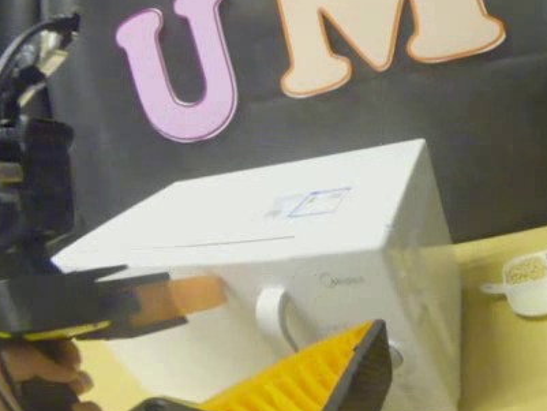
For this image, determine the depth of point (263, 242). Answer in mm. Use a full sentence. From the viewpoint of this photo, point (263, 242) is 357 mm away.
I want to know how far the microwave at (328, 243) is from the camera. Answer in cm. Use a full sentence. The microwave at (328, 243) lies at roughly 31.5 cm from the camera.
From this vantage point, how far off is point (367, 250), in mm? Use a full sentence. The depth of point (367, 250) is 297 mm.
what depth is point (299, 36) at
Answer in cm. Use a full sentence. Point (299, 36) lies at roughly 64.3 cm from the camera.
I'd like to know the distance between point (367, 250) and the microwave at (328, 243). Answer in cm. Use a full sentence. A straight line from point (367, 250) to the microwave at (328, 243) would be 3.2 cm long.
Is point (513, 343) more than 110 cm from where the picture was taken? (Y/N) N
